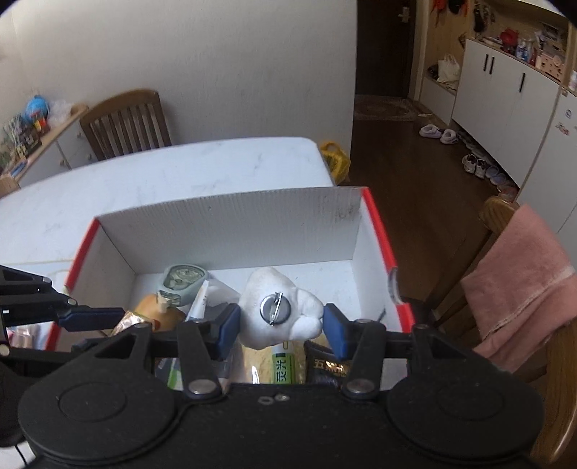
Q: What's the range from the camera to point (391, 30)? Answer in cm. Roughly is fine.
A: 187 centimeters.
Q: What's the range from the camera to point (451, 332)? Answer in cm. Roughly is fine.
A: 53 centimeters.
Q: What's the range from the camera to the white plush badge at (278, 307)? Answer in cm. Roughly is fine.
A: 14 centimeters.
Q: What's the range from the camera to point (119, 101)? Answer in cm. Roughly is fine.
A: 92 centimeters.
Q: What's the range from the camera to point (459, 227)? Answer in cm. Roughly is fine.
A: 131 centimeters.
Q: What's the range from the camera to point (96, 173)? Answer in cm. Roughly is fine.
A: 51 centimeters.
Q: Taking 23 centimeters as the threshold, is point (60, 210) beyond it from the camera? (Y/N)
A: Y.
Q: Say how far the white plush badge at (278, 307) is from point (96, 173). Answer in cm. Roughly is fine.
A: 61 centimeters.
